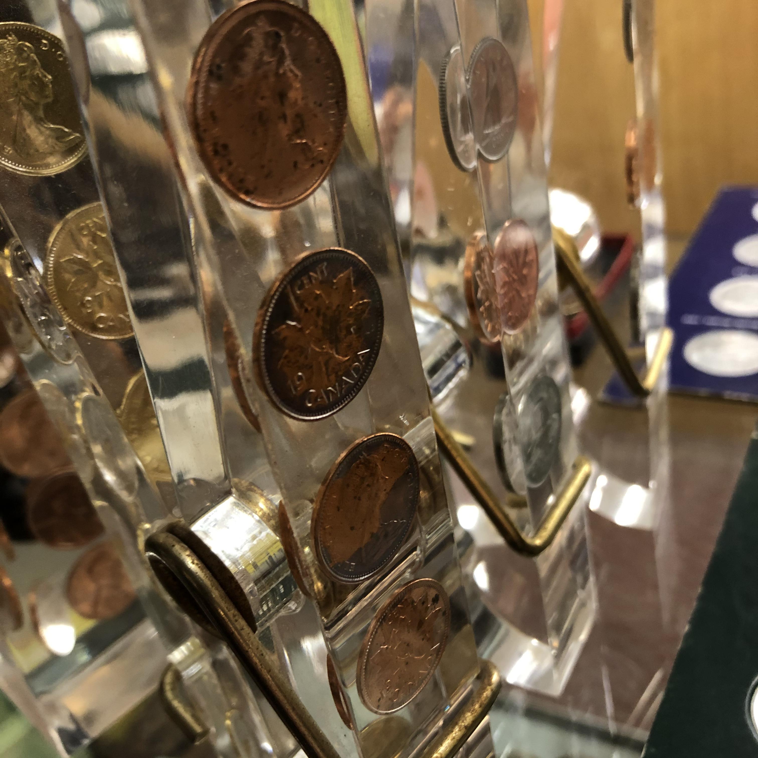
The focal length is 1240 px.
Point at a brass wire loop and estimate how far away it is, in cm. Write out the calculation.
Position in the image: (605, 325)
Edges: (553, 228), (654, 387)
Size in pixels = sqrt((654 - 553)**2 + (387 - 228)**2) = 188 px
Physical size ~ 3.9 cm
Distance from the camera = focal length * physical size / size in pixels = 1240 * 3.9 / 188 = 25.7 cm
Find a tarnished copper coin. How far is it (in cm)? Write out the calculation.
Position in the image: (319, 334)
Edges: (293, 417), (342, 249)
Size in pixels = sqrt((342 - 293)**2 + (417 - 249)**2) = 175 px
Physical size ~ 2.1 cm
Distance from the camera = focal length * physical size / size in pixels = 1240 * 2.1 / 175 = 14.9 cm
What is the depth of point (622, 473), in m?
0.291
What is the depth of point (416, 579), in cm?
17.4
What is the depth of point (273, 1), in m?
0.138
